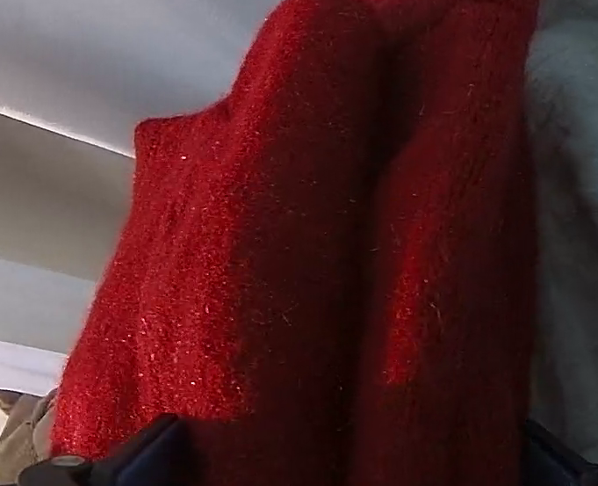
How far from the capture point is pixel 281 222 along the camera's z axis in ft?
0.381

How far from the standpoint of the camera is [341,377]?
116mm

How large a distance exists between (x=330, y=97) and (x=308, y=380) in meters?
0.053

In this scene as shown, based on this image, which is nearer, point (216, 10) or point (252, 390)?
point (252, 390)

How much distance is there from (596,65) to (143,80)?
0.258m

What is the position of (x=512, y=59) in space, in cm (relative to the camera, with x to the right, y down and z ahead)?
(3.9, -3.5, 11.4)

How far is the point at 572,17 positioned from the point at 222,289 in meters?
0.125

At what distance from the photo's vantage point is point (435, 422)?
4.07 inches

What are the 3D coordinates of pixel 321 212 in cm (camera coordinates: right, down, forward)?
(0.4, -0.6, 11.8)

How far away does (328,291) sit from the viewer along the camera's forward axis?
0.117 meters

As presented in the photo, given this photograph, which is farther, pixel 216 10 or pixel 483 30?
pixel 216 10

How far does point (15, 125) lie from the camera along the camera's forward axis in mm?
383

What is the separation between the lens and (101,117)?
1.189 ft

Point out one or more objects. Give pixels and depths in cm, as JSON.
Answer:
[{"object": "beige plush", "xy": [23, 429], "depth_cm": 71.1}]

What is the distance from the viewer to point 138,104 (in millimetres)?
361

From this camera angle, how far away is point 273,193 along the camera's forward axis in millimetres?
117

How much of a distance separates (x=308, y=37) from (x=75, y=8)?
22.9 centimetres
